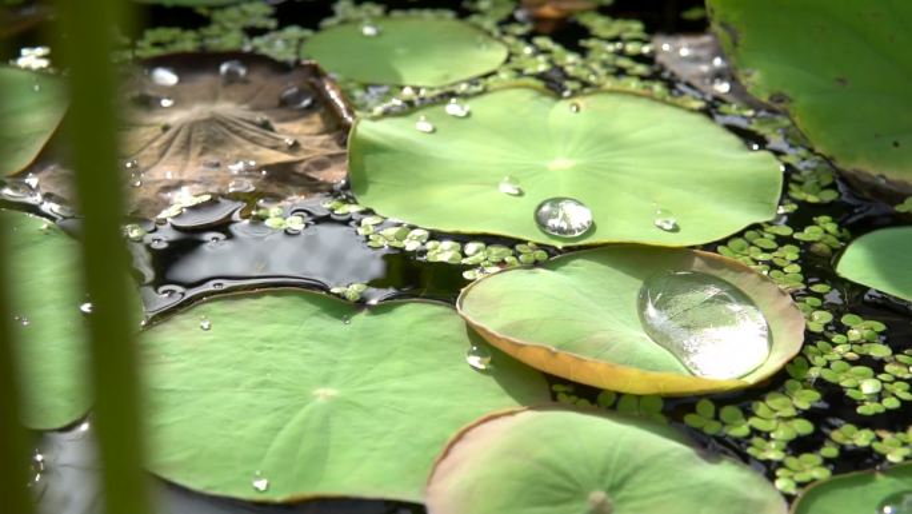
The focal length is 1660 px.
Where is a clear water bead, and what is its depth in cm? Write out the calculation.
Position in the image: (704, 323)
Edge pixels: (642, 287), (766, 359)
Span in pixels = sqrt((766 - 642)^2 + (359 - 287)^2) = 143 px
Physical span ≈ 3.6 cm
Depth = focal length * physical span / span in pixels = 1660 * 3.6 / 143 = 41.8 cm
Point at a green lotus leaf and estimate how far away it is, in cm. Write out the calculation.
Position in the image: (566, 164)
Edge pixels: (350, 156), (778, 180)
Span in pixels = sqrt((778 - 350)^2 + (180 - 156)^2) = 429 px
Physical span ≈ 12.4 cm
Depth = focal length * physical span / span in pixels = 1660 * 12.4 / 429 = 48.0 cm
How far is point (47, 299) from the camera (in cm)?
42.1
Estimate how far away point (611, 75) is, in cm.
54.9
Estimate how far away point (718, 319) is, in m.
0.42
